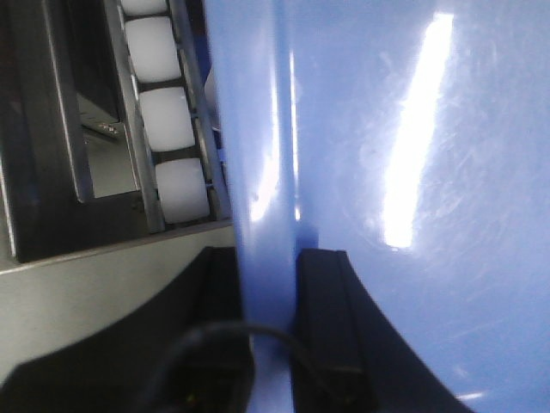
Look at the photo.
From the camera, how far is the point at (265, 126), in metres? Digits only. 0.086
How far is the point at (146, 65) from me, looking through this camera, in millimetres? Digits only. 228
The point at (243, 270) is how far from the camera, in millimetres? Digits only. 91
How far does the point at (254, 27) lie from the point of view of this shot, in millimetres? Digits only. 81
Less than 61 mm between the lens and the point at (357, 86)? No
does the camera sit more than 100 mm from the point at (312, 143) Yes
